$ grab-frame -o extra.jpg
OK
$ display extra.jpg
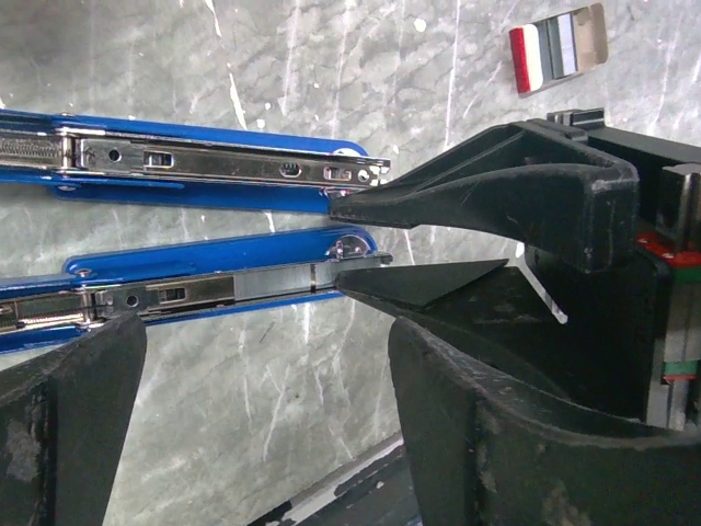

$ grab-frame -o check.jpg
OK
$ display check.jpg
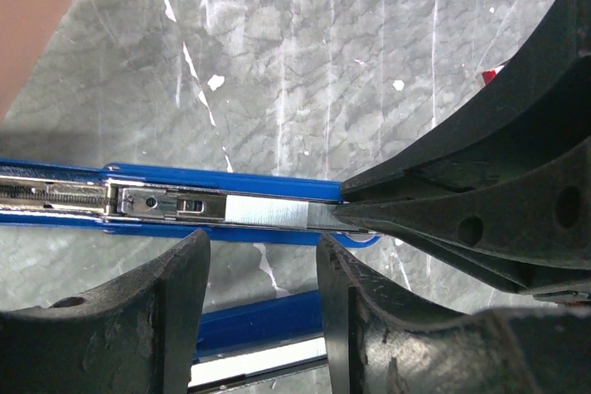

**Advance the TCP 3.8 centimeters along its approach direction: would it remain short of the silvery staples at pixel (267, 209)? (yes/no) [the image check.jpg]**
no

